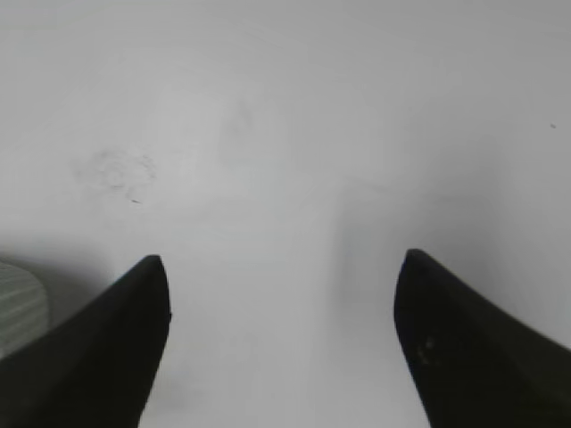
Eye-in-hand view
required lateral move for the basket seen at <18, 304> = left
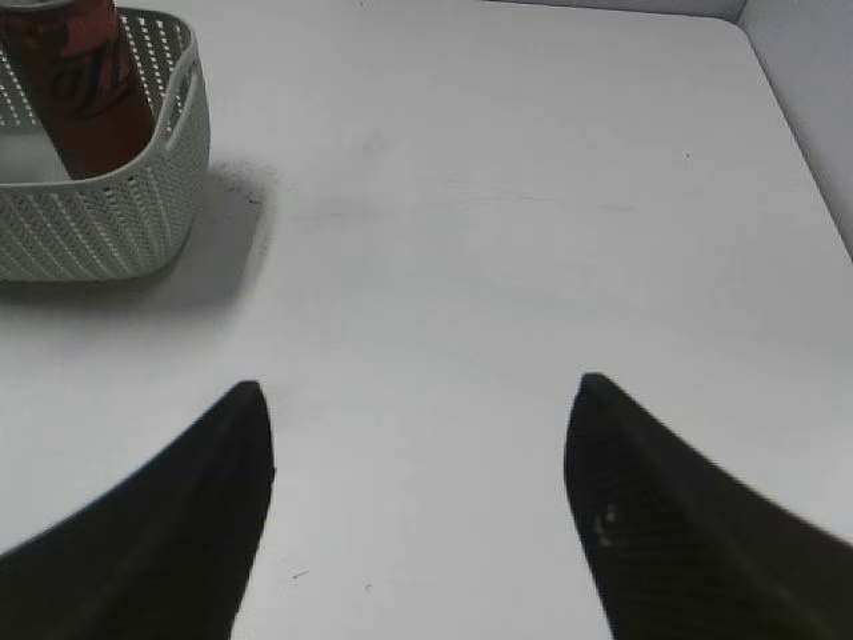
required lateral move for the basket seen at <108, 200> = left
